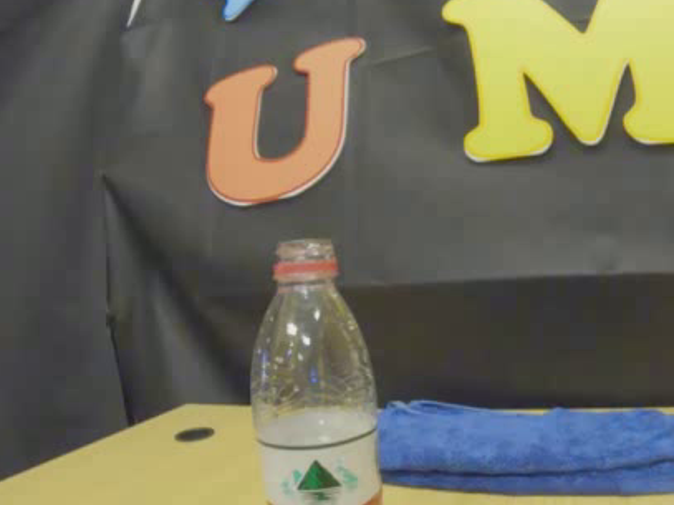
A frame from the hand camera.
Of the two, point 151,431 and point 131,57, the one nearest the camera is point 151,431.
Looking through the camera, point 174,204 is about 0.949 m away.
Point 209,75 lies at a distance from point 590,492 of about 1.014 m.
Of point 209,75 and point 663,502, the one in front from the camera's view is point 663,502.
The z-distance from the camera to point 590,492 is 0.340 m.
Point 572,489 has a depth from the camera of 0.351 m.
